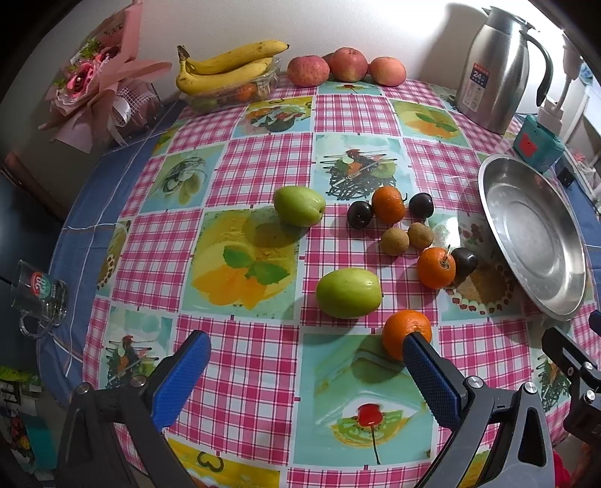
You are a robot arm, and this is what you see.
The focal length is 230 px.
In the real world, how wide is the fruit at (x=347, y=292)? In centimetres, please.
Approx. 4.9 cm.
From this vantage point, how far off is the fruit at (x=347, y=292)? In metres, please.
Approx. 0.163 m.
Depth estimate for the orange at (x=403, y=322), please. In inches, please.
Approx. 6.1 in.
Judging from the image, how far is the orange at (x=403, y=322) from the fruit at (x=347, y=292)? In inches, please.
Approx. 1.9 in.
